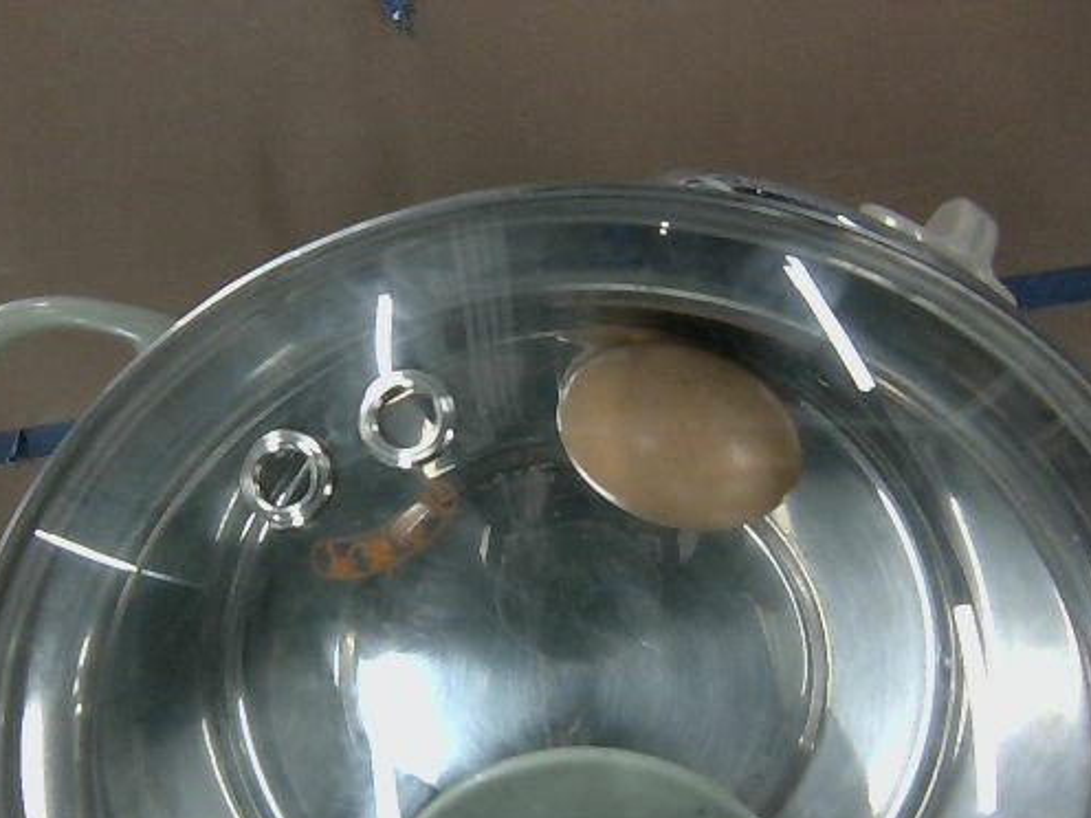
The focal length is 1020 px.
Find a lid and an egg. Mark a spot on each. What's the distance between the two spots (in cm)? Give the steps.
Lid: pixel (317, 577), depth ~ 27.2 cm
Egg: pixel (669, 427), depth ~ 23.1 cm
Difference in the image plane ~ 9.4 cm
Depth difference = 27.2 - 23.1 = 4.1 cm
Straight-line distance = sqrt(difference in the image plane**2 + depth difference**2) = sqrt(9.4**2 + 4.1**2) = 10.3 cm
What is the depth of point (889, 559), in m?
0.255
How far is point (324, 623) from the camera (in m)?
0.282
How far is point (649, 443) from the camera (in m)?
0.233
